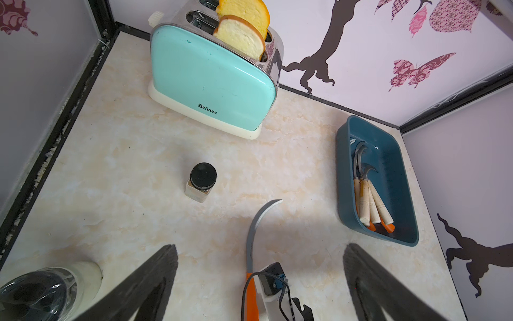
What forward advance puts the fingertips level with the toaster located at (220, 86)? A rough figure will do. About 29 cm, forward only.
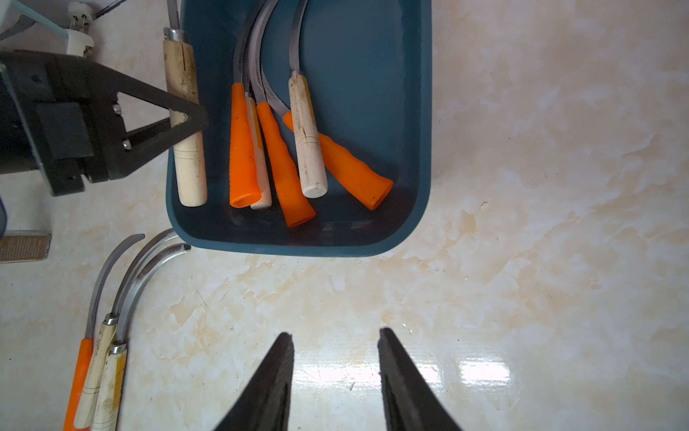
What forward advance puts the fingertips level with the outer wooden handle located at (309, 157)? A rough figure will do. About 16 cm, forward only.
